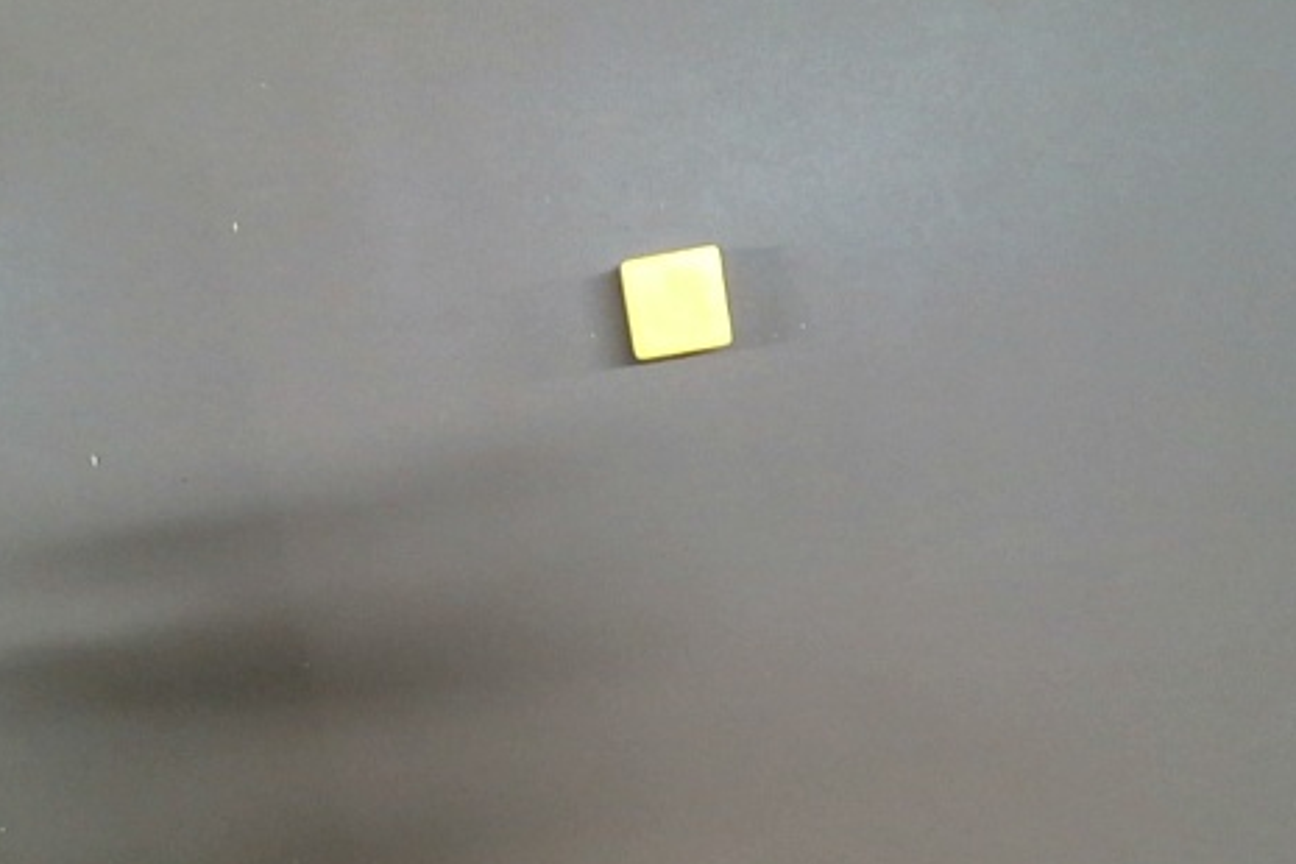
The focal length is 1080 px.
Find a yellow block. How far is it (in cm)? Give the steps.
Pixel: (675, 305)
Edge pixels: (668, 255), (684, 351)
Apparent span = √((684 − 668)² + (351 − 255)²) = 97 px
Physical span ≈ 4.8 cm
Distance = focal length × physical span ÷ apparent span = 1080 × 4.8 ÷ 97 = 53.4 cm
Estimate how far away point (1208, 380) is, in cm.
58.9
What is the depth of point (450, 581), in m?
0.61
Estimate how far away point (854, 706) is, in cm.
62.9
